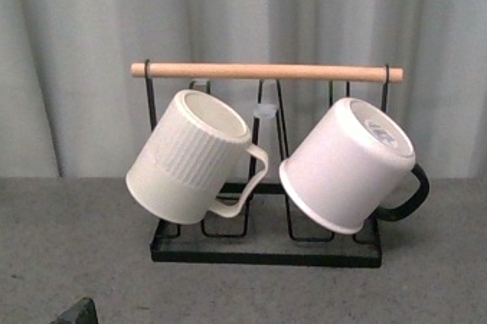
<question>The small white cup near (199, 140): nearer than 0.2 m to the end effector's fingertips? (Y/N)</question>
<answer>N</answer>
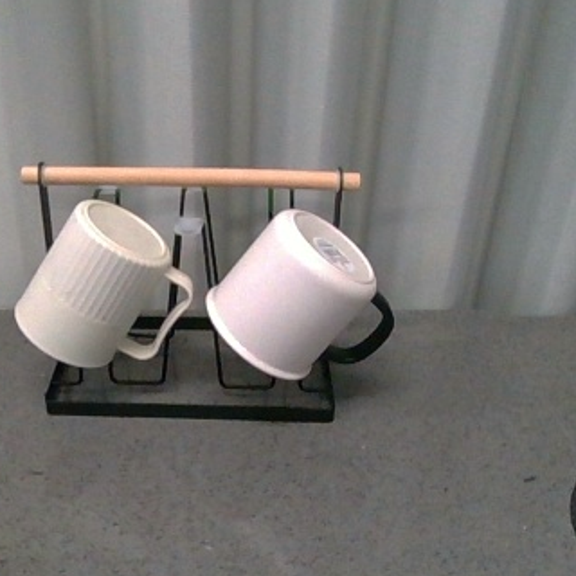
<question>The small white cup near (301, 281): nearer than 0.6 m to the end effector's fingertips? (Y/N)</question>
<answer>Y</answer>
